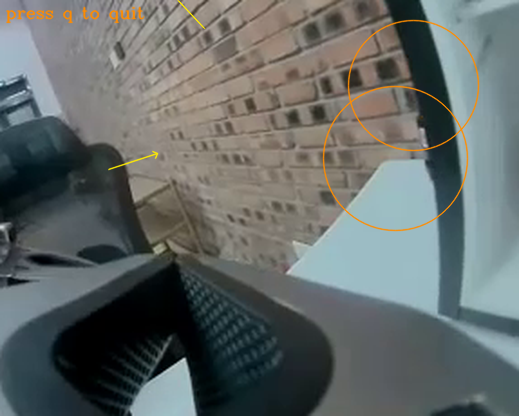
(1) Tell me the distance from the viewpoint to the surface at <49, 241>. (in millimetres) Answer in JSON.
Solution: {"answer_mm": 581}
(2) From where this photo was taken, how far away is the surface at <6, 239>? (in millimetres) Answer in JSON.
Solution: {"answer_mm": 226}
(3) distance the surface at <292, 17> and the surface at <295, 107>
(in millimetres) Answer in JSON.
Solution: {"answer_mm": 220}
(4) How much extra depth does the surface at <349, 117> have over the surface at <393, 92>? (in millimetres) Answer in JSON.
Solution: {"answer_mm": 93}
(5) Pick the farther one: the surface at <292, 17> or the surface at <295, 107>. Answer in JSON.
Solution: {"answer": "surface at <295, 107>"}
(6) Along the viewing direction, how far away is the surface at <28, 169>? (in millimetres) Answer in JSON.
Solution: {"answer_mm": 513}
